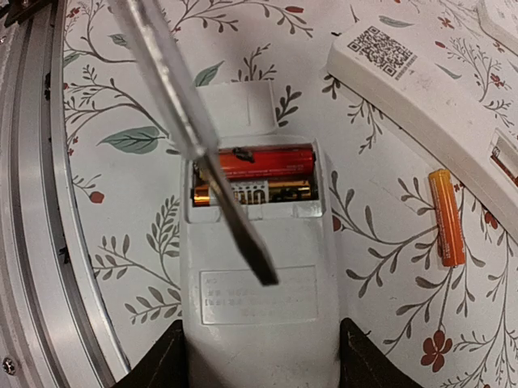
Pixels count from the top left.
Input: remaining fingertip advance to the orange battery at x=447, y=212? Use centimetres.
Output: 2.5
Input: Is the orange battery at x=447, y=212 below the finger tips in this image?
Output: no
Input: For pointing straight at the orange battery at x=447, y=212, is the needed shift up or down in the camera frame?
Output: up
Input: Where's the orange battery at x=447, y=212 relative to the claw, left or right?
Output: right
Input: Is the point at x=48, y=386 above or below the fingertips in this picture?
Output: below
